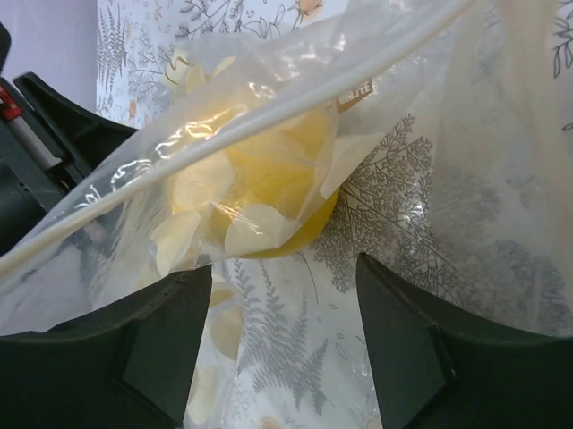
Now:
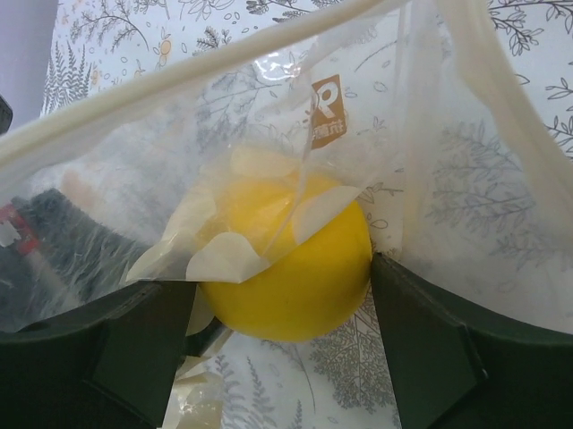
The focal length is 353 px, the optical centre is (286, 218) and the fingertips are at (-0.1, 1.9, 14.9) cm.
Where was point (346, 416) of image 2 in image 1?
[345, 299]
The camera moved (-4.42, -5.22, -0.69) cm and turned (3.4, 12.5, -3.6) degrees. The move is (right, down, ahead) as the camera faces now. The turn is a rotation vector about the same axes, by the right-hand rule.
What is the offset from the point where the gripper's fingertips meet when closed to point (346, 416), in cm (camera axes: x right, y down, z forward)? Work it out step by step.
Same point in image 1: (345, 299)
Lens distortion: small
With the camera's turn undone = (345, 299) rotated by (-3.4, -12.5, 3.6) degrees = (262, 322)
Disparity in y = 322 - 416 = -94 px
Pixels from centre = 322 - 218 = 104 px
Depth = (focal length * move down - pixels from centre * move ahead) / disparity = (353 * (-5.22) - 104 * (-0.69)) / (-94) = (-1842.66 - (-71.76)) / (-94) = -1770.9 / (-94) = 18.8 cm
Right of the camera: about 3.2 cm
Down from the camera: about 10.7 cm
Offset = (right, down, depth) - fingertips = (3.2, 10.7, 18.8) - (-0.1, 1.9, 14.9) = (3.3, 8.8, 3.9) cm
Would closing now pinch that exact spot? no
